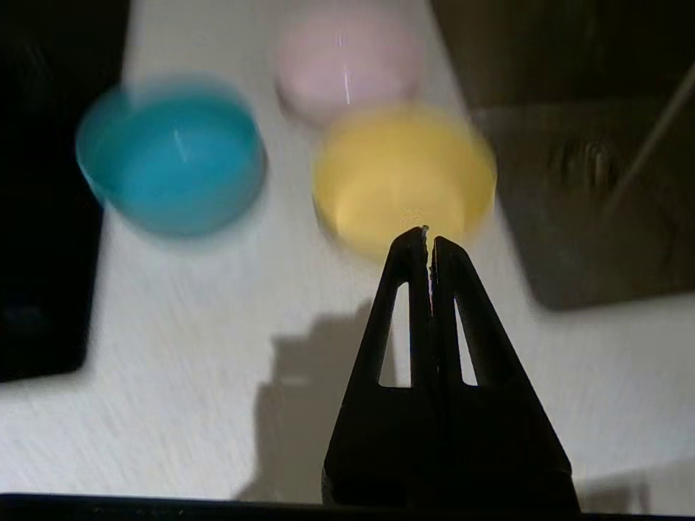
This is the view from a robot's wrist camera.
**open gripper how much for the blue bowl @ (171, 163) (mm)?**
About 120 millimeters

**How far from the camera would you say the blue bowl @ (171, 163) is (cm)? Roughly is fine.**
About 37 centimeters

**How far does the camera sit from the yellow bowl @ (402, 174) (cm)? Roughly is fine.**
About 37 centimeters

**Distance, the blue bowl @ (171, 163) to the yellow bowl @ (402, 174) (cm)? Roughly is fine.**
About 18 centimeters

